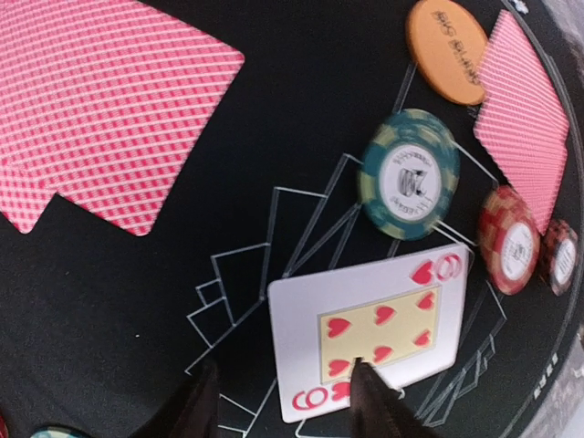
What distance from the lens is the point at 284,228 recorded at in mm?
97

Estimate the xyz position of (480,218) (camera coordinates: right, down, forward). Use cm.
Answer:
(8.8, 0.0, 12.1)

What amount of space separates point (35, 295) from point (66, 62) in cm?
7.4

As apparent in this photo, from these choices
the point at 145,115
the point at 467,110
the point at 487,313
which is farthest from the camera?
the point at 487,313

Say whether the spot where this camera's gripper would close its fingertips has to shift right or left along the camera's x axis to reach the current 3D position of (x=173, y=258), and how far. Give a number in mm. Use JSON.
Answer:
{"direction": "left", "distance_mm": 33}

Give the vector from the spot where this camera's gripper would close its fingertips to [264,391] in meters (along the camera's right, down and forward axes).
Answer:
(-0.008, 0.011, 0.010)

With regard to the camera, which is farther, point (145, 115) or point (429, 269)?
point (429, 269)

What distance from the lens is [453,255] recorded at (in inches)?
4.68

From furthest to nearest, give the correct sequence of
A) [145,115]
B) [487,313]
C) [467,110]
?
1. [487,313]
2. [467,110]
3. [145,115]

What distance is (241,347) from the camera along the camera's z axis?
99 mm

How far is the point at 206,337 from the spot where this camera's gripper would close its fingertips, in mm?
29

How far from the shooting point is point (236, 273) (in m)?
0.10

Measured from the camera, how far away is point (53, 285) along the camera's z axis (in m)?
0.08

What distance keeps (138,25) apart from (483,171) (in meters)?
0.14

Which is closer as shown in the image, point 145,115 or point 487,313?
point 145,115

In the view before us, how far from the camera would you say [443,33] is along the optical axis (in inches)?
3.98

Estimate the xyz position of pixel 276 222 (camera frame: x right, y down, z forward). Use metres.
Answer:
(-0.002, 0.001, 0.096)

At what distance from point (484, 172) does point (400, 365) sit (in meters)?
0.09

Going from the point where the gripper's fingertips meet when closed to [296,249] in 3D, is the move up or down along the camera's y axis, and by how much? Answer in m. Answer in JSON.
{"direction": "up", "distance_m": 0.042}

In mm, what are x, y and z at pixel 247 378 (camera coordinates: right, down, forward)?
(-13, 56, 101)

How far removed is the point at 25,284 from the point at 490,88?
0.20 meters

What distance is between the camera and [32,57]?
0.07m

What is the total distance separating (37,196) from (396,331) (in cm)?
13.8

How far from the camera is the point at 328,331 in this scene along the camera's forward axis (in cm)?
10.7

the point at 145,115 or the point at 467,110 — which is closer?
the point at 145,115

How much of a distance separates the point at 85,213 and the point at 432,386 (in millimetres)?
166

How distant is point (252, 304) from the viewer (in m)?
0.10
